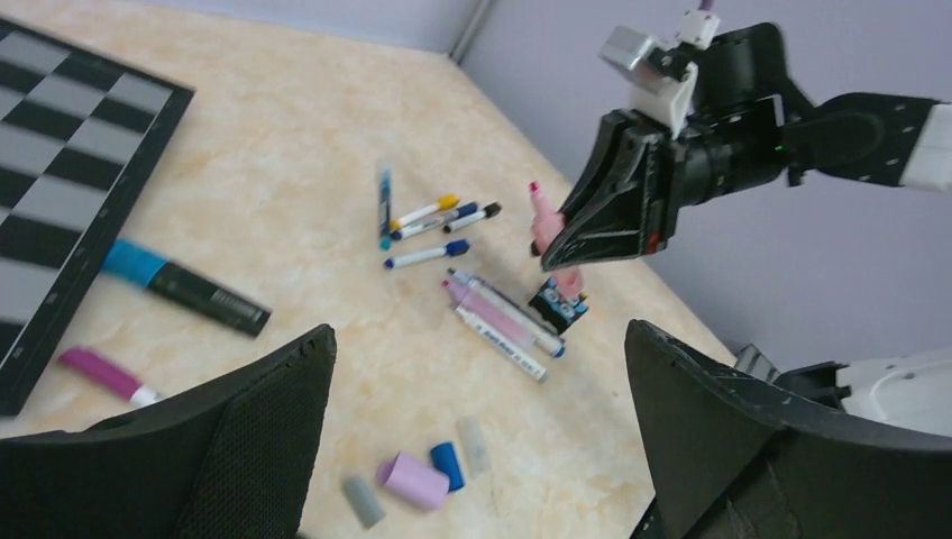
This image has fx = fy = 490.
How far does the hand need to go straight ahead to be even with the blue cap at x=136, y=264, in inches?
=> roughly 4.6 in
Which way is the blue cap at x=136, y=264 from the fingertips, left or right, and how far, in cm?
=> 22.2 cm left
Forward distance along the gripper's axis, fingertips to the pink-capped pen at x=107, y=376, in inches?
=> roughly 1.7 in
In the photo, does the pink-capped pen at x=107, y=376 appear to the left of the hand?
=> yes
